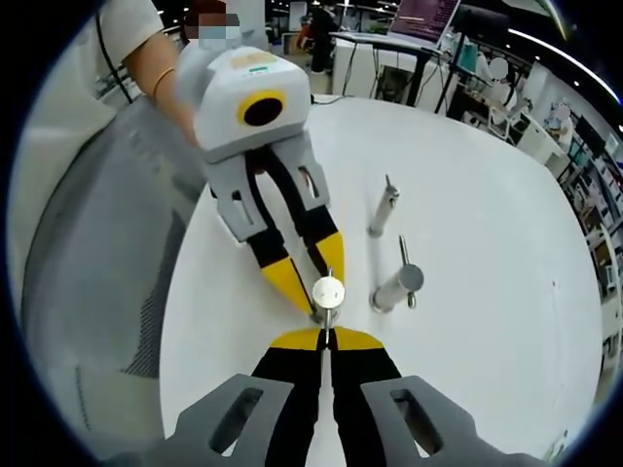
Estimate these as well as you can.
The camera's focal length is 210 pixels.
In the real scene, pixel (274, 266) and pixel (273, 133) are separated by 3.5 inches, point to point.
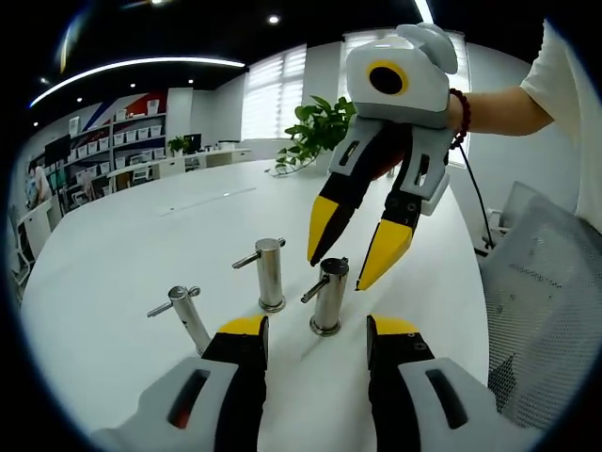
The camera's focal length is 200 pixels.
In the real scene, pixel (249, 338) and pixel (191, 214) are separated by 14.4 inches, point to point.
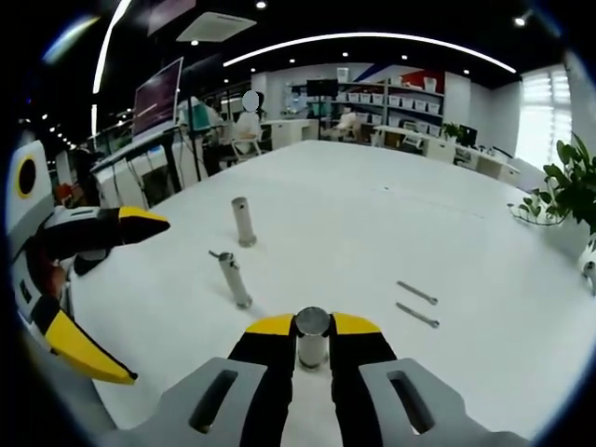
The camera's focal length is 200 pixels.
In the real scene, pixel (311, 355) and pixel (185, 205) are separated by 15.8 inches, point to point.
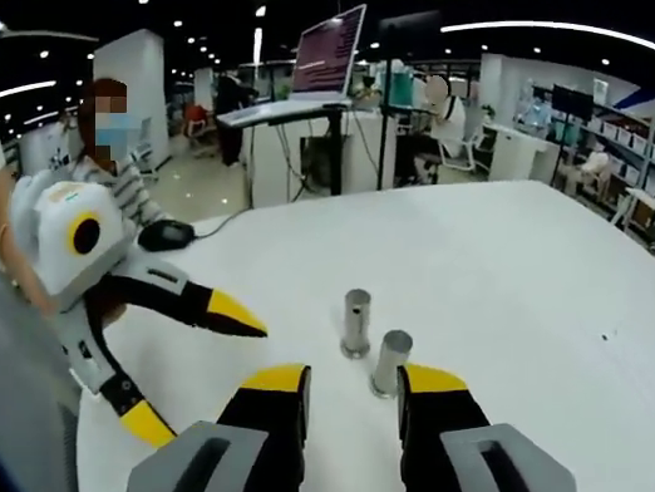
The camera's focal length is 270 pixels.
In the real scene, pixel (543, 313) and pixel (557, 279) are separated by 3.9 inches, point to point.
